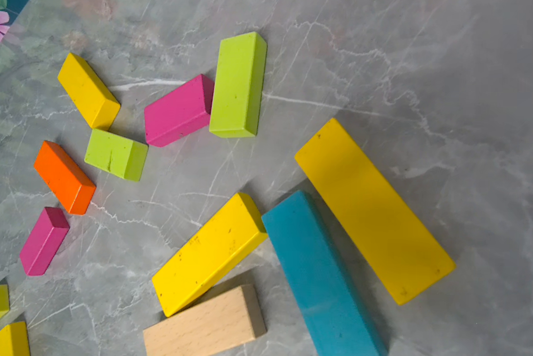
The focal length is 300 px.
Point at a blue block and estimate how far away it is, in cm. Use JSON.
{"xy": [322, 286], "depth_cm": 15.5}
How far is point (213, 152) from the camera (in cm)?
21.8
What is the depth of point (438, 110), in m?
0.15
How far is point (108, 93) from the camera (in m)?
0.28
